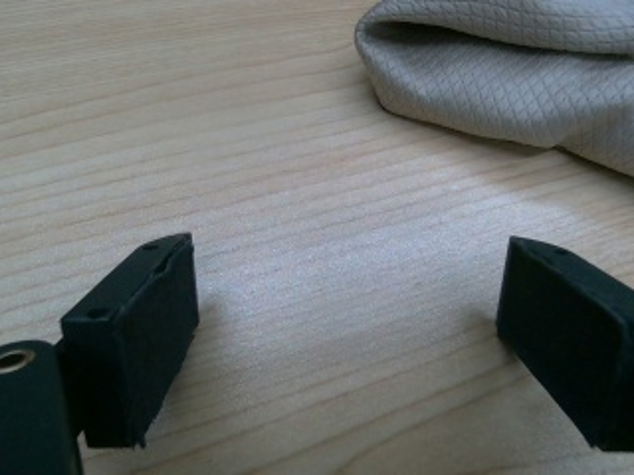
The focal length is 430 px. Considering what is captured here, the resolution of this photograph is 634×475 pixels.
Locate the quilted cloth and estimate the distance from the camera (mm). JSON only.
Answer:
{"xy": [569, 82], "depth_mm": 114}

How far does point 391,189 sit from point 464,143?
29 millimetres

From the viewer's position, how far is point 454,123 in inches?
5.01

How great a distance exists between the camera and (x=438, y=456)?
3.53 inches

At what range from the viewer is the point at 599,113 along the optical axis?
114 millimetres

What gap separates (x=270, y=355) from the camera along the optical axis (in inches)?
3.90

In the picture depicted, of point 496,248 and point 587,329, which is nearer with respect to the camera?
point 587,329

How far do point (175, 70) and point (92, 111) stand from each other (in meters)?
0.031

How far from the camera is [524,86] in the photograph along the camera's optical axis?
11.7cm

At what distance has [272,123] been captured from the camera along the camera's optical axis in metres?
0.134

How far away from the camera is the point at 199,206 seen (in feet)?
0.388

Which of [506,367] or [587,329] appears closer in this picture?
[587,329]

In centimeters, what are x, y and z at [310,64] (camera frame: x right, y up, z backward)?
(-0.2, 6.0, -14.8)

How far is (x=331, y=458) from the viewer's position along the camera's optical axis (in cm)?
8.9

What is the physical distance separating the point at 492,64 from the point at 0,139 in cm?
14.6

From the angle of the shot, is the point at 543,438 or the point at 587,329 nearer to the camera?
the point at 587,329

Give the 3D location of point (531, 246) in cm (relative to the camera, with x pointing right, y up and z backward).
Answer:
(4.1, -0.2, -8.3)

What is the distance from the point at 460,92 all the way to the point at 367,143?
30 millimetres
